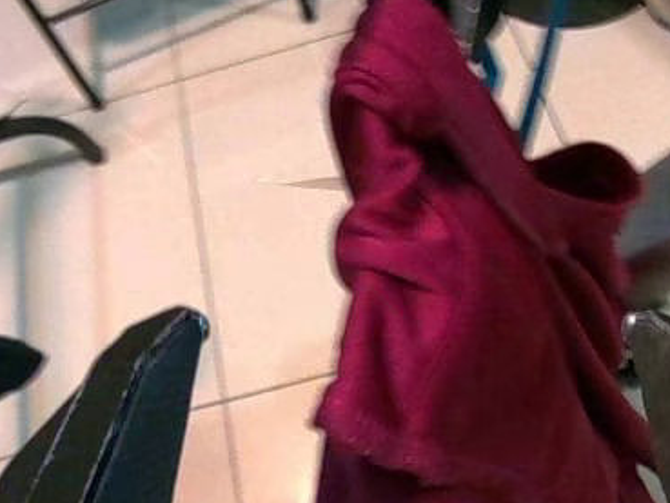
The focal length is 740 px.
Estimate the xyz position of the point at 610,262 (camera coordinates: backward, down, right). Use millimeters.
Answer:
(-228, 3, 85)

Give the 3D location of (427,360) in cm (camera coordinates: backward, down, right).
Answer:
(-13.6, 2.0, 1.7)

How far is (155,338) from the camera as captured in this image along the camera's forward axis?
0.322 feet

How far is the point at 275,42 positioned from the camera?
3.965ft

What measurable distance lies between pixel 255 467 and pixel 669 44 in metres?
0.844

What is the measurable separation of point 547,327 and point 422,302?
0.045 metres

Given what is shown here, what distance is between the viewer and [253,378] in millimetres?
986

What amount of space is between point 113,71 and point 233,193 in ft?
1.107

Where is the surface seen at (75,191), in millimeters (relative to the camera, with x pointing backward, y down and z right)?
(-1151, -95, -406)

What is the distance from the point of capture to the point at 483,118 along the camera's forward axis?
0.513 feet

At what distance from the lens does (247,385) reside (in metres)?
0.983

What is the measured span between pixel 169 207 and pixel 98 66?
0.322m

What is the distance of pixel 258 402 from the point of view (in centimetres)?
97.4

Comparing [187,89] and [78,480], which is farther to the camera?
[187,89]

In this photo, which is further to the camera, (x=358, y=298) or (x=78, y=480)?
(x=358, y=298)

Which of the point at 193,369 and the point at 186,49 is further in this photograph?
the point at 186,49

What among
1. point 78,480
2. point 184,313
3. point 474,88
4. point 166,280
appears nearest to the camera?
point 78,480

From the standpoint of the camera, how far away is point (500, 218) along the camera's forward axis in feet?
0.523

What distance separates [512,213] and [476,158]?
0.018 meters

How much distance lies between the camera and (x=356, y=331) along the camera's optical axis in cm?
13.6

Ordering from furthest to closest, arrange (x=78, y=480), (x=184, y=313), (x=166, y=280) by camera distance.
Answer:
(x=166, y=280)
(x=184, y=313)
(x=78, y=480)

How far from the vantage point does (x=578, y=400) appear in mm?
195

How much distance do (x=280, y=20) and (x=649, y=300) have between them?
88.9 centimetres
